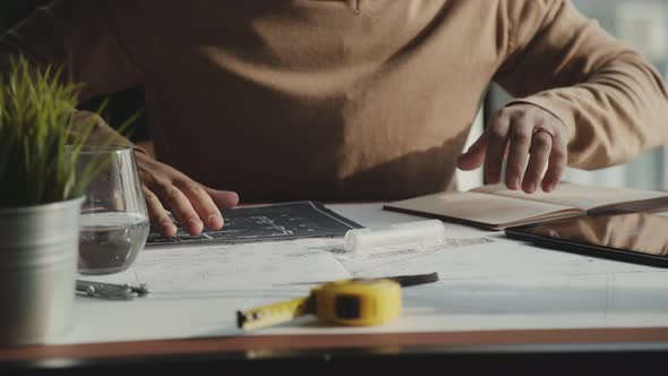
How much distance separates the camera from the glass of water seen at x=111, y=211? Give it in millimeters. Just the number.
1041
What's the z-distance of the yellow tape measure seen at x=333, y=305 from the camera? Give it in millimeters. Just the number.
909
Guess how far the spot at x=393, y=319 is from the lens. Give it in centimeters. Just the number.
92.4
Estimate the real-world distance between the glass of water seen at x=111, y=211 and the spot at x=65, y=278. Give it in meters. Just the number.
0.152
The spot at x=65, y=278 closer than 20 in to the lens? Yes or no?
no
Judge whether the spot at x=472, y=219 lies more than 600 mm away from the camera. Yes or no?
yes
